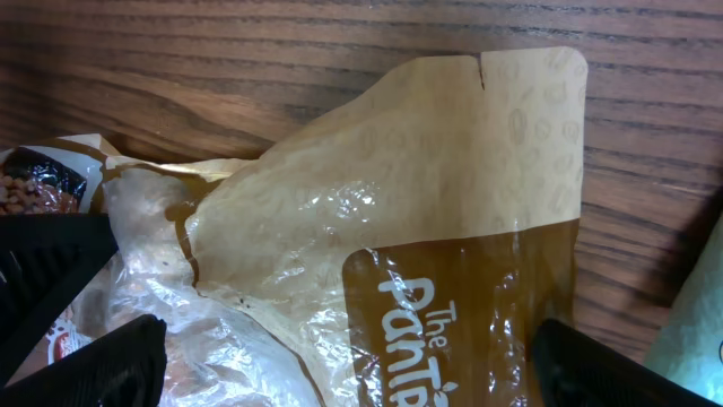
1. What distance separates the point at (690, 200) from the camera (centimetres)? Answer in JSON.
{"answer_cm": 10.9}
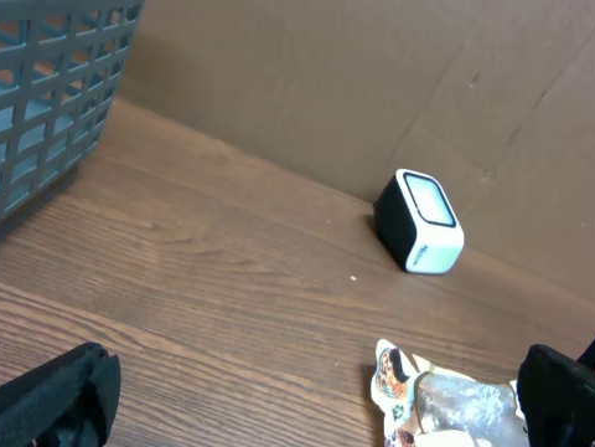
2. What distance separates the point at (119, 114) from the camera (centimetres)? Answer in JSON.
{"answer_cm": 53.3}
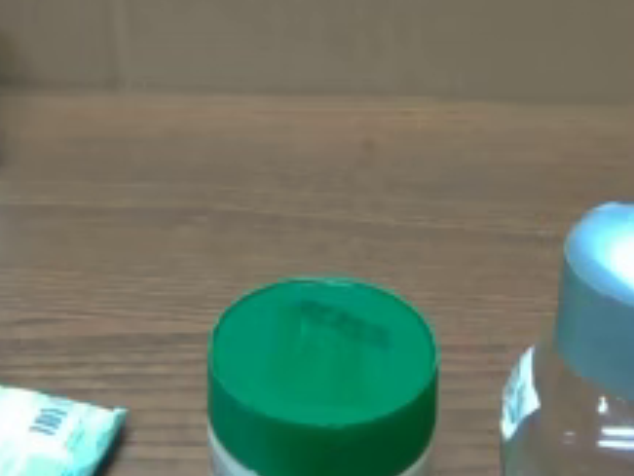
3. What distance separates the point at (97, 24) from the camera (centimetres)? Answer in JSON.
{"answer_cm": 61.8}
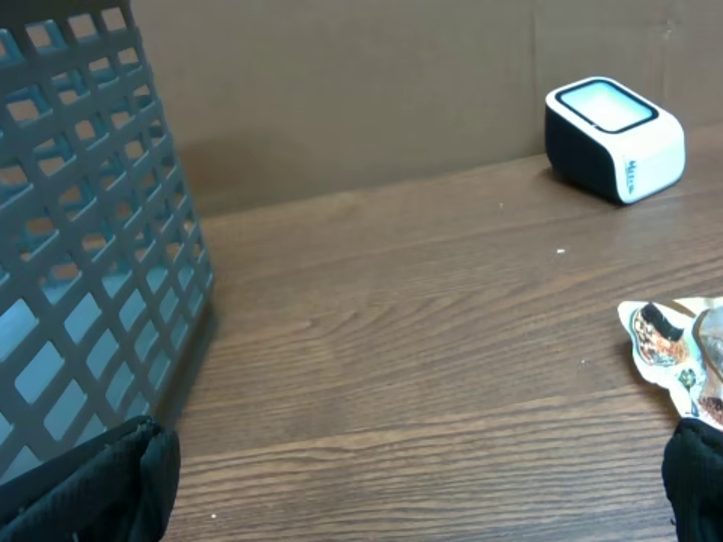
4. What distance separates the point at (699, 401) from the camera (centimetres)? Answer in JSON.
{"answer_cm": 24.2}
